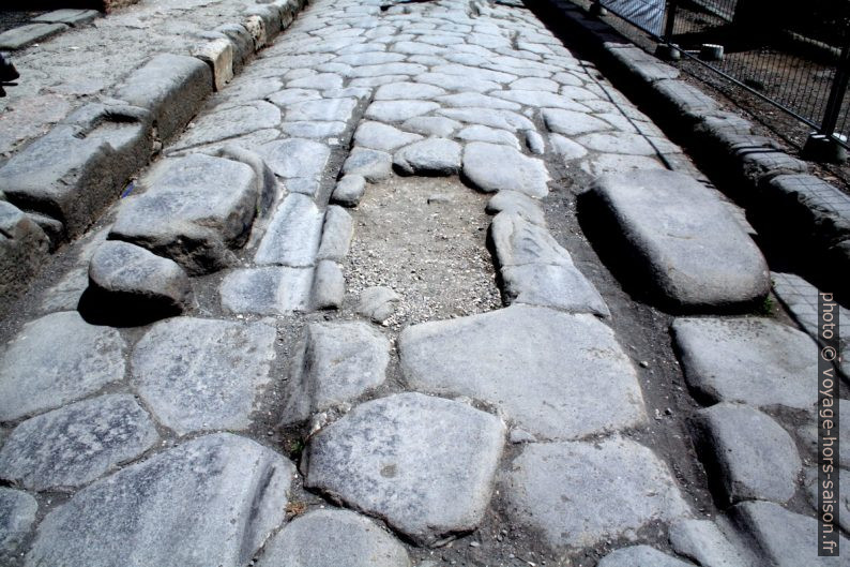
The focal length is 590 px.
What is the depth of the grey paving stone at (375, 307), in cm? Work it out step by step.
Endpoints: (359, 294), (394, 310)
Actual size: about 14.5 cm
Apparent size = sqrt((394 - 359)^2 + (310 - 294)^2) = 38 px
Depth = focal length * actual size / apparent size = 590 * 14.5 / 38 = 225.1 cm
